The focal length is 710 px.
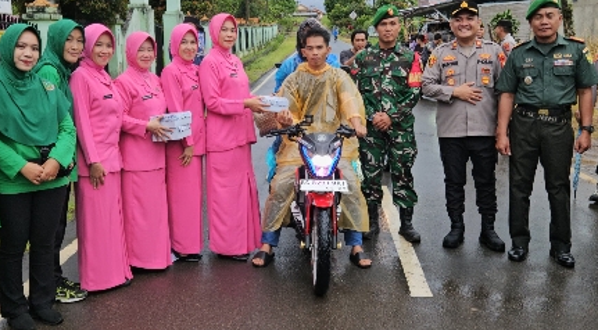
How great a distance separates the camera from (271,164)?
20.2ft

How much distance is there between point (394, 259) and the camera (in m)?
5.59

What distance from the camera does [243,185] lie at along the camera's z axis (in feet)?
18.3

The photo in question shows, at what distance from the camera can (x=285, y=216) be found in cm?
536

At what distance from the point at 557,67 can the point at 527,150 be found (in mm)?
658

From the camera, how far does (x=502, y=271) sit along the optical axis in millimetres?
5308

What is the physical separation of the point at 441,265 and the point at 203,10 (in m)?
26.9

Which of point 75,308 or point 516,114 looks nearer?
point 75,308

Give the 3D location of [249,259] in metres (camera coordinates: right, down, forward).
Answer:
(-0.40, 0.75, 5.61)

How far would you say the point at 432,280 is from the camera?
16.7 feet

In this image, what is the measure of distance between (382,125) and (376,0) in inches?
2636

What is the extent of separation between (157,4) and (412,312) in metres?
25.0

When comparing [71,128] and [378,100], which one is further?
[378,100]

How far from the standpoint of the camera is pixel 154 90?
16.8ft

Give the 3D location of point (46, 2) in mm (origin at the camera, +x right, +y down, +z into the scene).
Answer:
(-4346, -2806, 11961)

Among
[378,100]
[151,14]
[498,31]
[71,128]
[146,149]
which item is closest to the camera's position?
[71,128]

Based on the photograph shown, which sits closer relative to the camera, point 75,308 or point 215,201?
point 75,308

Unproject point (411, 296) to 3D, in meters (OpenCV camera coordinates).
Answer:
(0.74, 0.87, 4.78)

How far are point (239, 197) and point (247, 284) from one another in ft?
2.72

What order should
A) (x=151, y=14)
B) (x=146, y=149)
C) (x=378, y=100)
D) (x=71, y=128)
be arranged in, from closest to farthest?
(x=71, y=128) < (x=146, y=149) < (x=378, y=100) < (x=151, y=14)

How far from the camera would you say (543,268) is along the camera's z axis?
5386 mm

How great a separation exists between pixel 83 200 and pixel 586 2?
2031cm

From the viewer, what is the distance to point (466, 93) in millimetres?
5714
